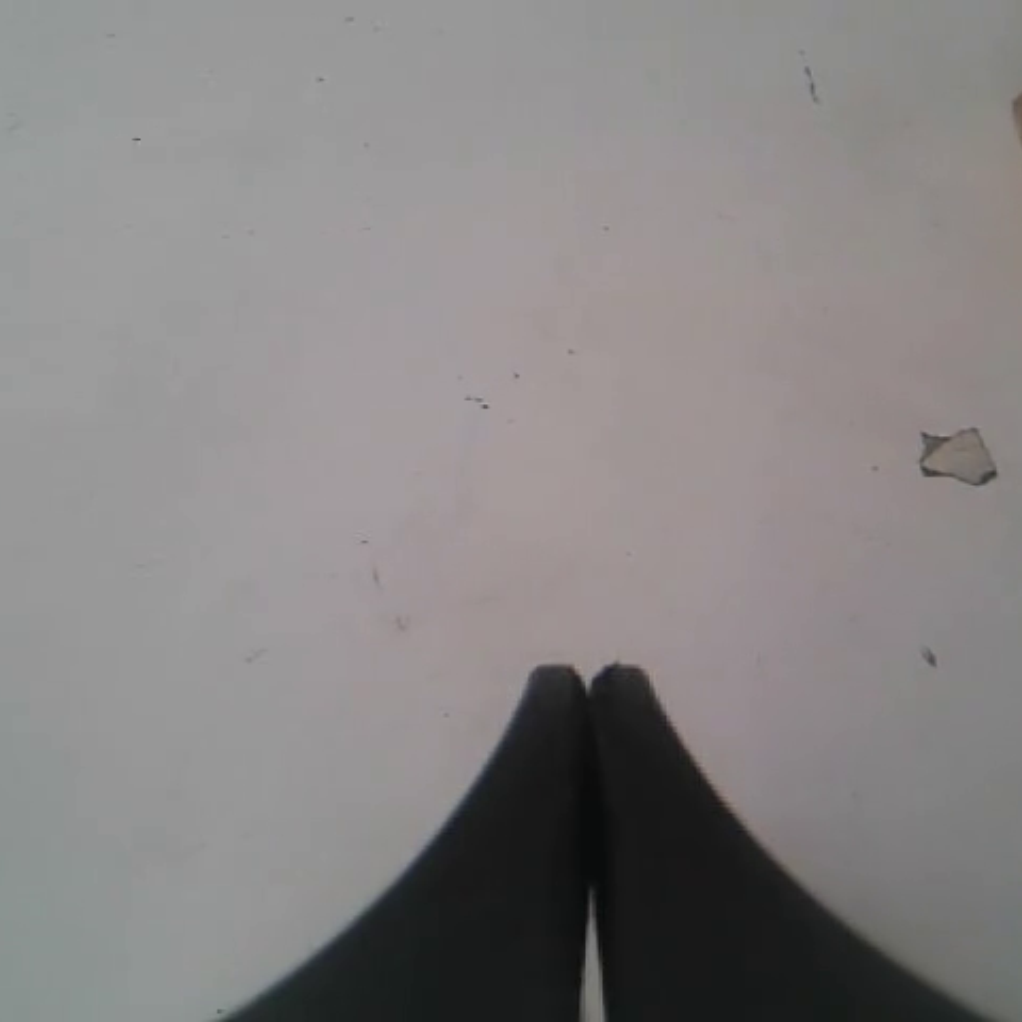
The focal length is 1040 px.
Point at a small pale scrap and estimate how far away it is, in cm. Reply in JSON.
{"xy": [959, 452], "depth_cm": 31.8}
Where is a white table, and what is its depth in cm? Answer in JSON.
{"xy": [322, 320], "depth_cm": 35.7}
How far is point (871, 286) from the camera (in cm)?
37.1
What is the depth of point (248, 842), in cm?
23.8
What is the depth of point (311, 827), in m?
0.24
